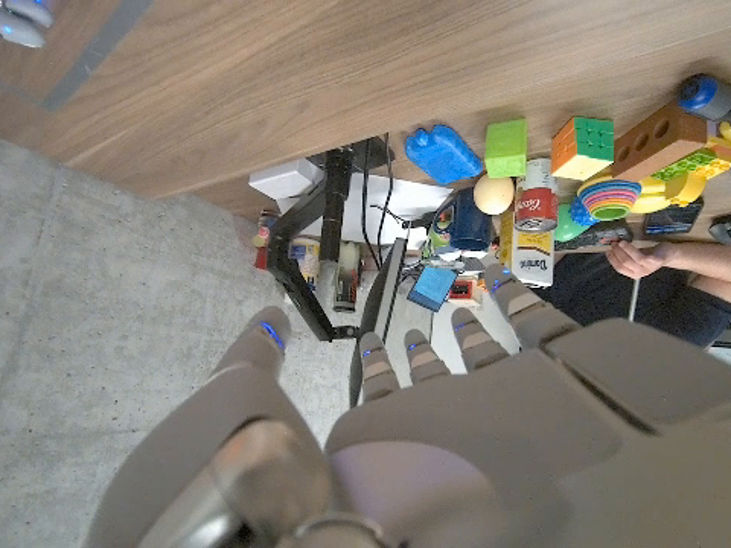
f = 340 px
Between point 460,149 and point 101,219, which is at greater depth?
point 101,219
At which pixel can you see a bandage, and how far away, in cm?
not in this picture
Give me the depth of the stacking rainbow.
approximately 52.3 centimeters
